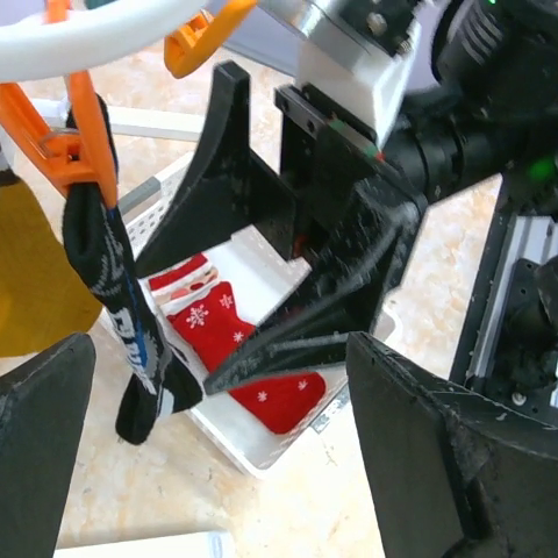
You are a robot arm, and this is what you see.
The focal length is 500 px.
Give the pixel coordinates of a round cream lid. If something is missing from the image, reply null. null
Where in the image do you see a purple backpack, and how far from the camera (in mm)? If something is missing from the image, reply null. null
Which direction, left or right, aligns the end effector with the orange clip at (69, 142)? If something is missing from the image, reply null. Pretty sure it's left.
